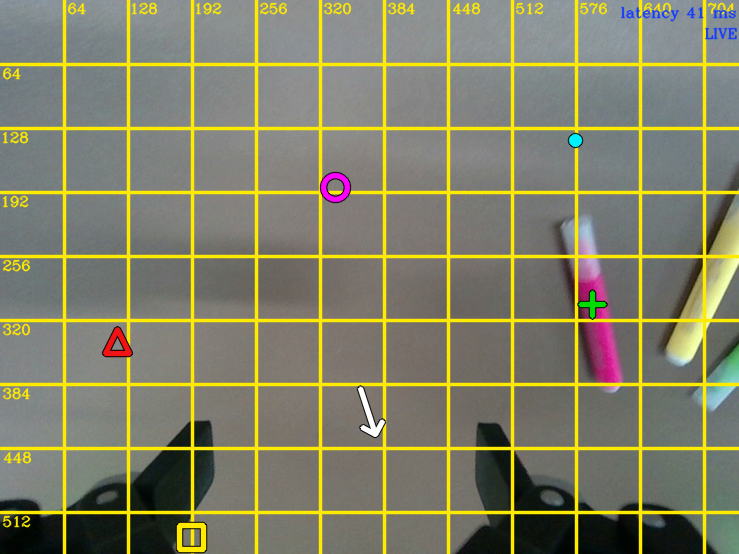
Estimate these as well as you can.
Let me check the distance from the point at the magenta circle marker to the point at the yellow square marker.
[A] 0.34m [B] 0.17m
[A] 0.34m
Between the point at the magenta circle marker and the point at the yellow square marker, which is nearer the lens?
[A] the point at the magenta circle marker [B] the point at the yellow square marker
[A] the point at the magenta circle marker
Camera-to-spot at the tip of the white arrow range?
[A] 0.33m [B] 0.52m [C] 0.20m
[A] 0.33m
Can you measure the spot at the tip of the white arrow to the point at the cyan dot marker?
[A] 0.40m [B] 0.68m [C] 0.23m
[C] 0.23m
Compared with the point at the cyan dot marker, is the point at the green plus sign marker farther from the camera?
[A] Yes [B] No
[A] Yes
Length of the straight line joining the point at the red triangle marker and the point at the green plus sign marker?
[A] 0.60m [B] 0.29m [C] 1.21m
[B] 0.29m
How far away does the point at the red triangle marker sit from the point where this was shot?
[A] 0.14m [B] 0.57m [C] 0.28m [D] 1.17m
[C] 0.28m
